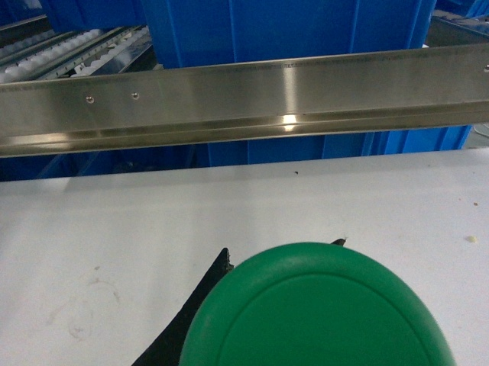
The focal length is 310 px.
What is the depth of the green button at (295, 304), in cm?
7.9
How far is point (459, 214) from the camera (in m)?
0.397
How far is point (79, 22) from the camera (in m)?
0.791
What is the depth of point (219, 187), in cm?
46.0
